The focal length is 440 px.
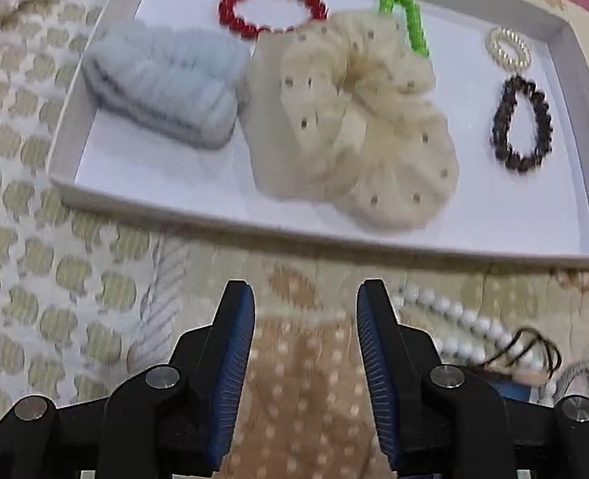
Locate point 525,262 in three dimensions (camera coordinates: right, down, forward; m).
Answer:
(0.139, 0.017, 0.243)

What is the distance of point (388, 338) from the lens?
0.096m

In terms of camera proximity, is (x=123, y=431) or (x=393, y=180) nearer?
(x=123, y=431)

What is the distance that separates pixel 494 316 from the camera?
230mm

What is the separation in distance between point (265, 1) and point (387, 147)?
0.140 meters

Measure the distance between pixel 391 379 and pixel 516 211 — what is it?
0.689 ft

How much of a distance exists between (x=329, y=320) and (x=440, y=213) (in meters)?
0.088

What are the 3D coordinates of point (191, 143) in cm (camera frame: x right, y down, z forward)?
(-5.4, -4.9, 22.4)

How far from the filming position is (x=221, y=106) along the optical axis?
20.1 cm

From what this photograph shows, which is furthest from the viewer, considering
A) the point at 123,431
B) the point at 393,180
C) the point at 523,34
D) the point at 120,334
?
the point at 523,34

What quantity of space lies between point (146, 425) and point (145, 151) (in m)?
0.176

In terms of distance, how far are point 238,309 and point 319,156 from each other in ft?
0.375

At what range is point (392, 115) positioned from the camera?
21.8cm

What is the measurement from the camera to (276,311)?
0.210m

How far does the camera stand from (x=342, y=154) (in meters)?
0.204

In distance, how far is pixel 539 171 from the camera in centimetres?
26.5

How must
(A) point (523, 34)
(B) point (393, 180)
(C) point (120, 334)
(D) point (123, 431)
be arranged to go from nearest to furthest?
(D) point (123, 431), (C) point (120, 334), (B) point (393, 180), (A) point (523, 34)

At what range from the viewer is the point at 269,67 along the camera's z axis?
200 mm

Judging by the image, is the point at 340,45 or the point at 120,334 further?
the point at 340,45

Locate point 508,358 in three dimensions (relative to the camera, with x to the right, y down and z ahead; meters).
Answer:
(0.117, 0.069, 0.219)

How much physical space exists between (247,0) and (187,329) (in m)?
0.209

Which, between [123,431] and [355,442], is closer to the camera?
[123,431]

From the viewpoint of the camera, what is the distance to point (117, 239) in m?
0.205
